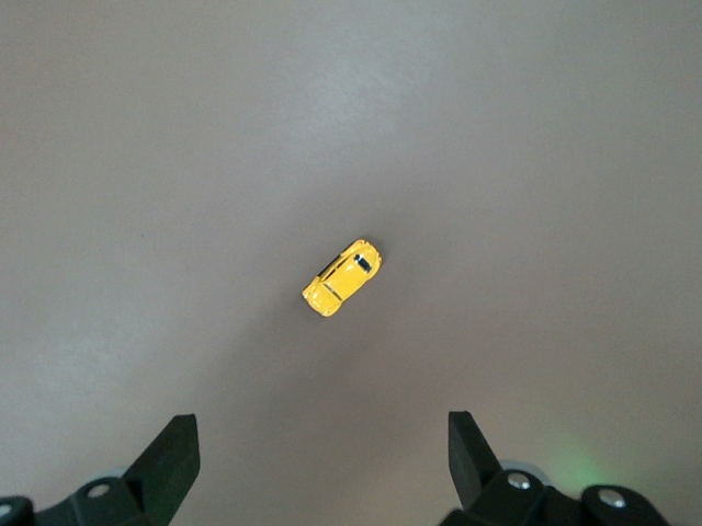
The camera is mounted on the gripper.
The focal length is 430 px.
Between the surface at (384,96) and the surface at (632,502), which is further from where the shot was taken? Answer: The surface at (384,96) is farther.
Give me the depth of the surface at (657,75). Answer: Its depth is about 19.5 in.
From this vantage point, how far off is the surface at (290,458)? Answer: Close to 23.6 in.
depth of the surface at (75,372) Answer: 21.9 in.
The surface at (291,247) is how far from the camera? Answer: Somewhere near 20.8 in.
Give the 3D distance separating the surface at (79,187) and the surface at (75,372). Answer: Close to 9.6 in.
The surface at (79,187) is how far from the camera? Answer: Depth: 19.7 in.
